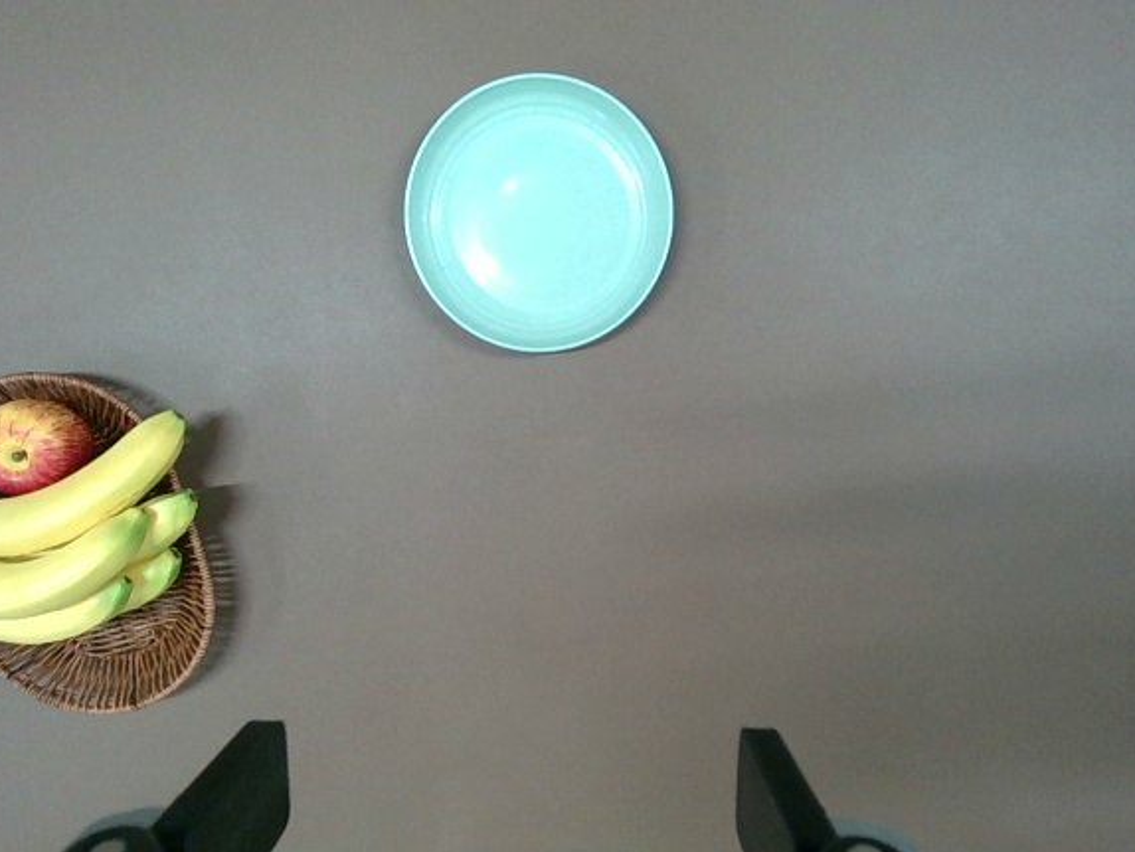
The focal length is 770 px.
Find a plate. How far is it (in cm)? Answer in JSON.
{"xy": [540, 198], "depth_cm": 58.1}
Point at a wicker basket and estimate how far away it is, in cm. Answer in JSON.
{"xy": [127, 663], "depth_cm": 63.5}
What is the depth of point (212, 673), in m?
0.650
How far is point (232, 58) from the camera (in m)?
0.565
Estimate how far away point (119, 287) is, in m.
0.593
